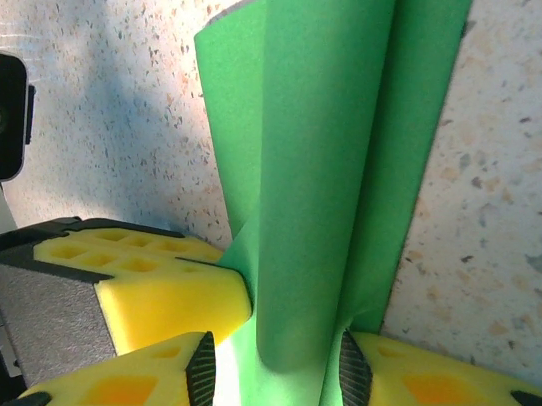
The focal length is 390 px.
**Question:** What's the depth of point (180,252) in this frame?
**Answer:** About 12.3cm.

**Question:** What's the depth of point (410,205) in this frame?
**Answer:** About 7.6cm.

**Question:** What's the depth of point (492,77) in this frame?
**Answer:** About 6.1cm.

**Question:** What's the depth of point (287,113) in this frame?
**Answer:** About 7.2cm.

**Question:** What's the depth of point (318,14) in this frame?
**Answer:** About 6.4cm.

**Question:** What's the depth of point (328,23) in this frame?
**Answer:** About 6.3cm.

